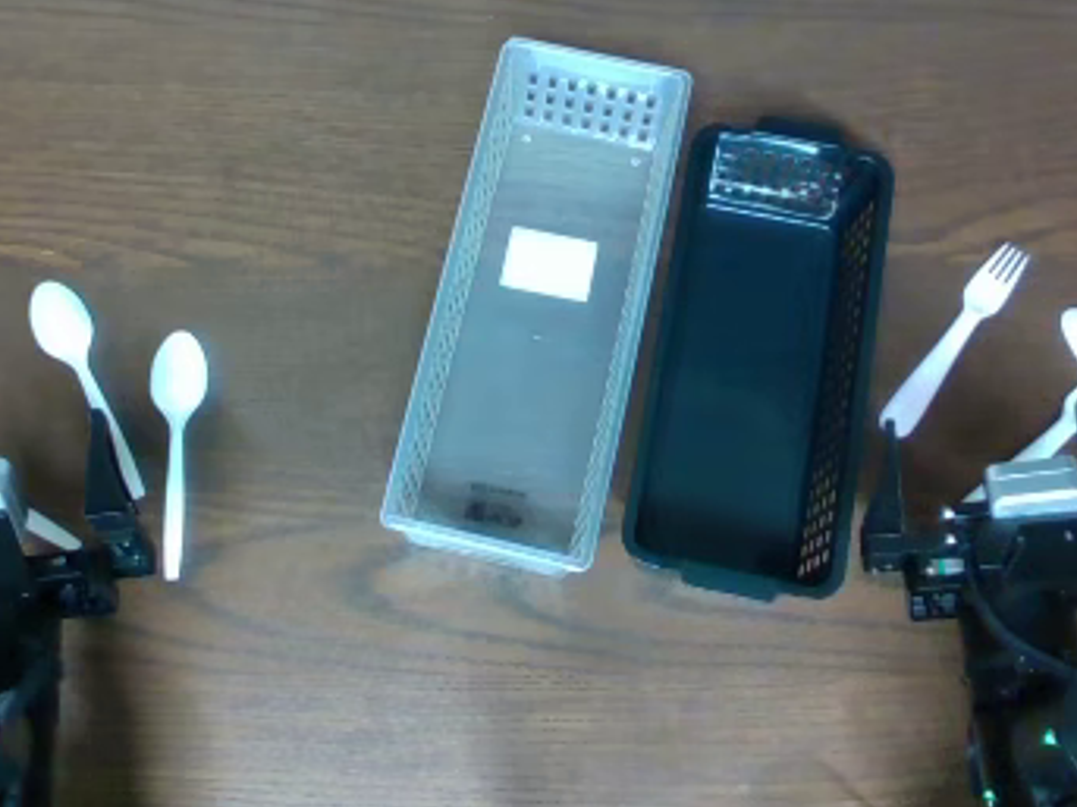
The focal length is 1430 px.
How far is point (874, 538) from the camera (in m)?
0.714
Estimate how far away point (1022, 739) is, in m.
0.635
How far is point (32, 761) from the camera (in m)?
0.661
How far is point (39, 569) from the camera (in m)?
0.688
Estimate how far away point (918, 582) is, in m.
0.701
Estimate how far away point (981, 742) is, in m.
0.686
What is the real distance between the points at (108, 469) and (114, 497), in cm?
2.1
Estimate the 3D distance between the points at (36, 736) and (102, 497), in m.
0.116
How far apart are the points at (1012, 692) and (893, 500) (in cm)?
10.7
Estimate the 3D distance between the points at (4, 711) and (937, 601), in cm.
45.0
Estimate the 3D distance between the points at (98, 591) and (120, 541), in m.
0.027
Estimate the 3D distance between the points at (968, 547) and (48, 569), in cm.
44.6
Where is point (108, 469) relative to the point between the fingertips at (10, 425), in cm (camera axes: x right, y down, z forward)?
6.0, 2.0, -3.7
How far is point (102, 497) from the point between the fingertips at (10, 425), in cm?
8.6
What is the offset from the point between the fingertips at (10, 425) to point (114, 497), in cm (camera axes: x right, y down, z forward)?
6.6, 3.3, -5.2
